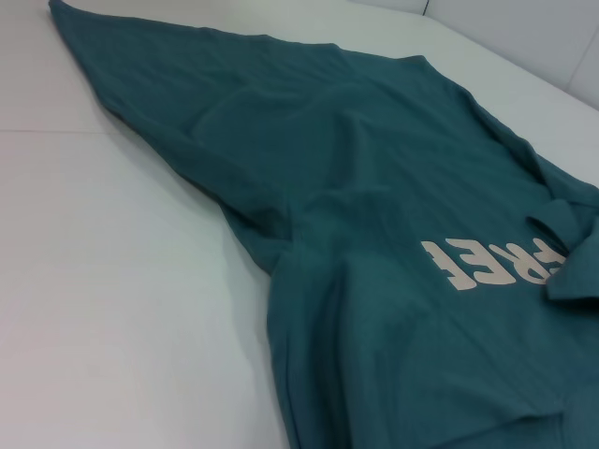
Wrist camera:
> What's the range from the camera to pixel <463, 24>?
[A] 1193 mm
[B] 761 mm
A
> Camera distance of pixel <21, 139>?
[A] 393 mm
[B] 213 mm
A
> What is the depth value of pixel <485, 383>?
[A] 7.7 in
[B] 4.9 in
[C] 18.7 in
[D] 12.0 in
D
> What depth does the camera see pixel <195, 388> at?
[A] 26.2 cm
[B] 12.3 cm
A
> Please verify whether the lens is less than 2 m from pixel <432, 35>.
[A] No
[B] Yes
B
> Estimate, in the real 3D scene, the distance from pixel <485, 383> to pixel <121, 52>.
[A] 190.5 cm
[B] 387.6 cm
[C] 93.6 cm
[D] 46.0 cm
D
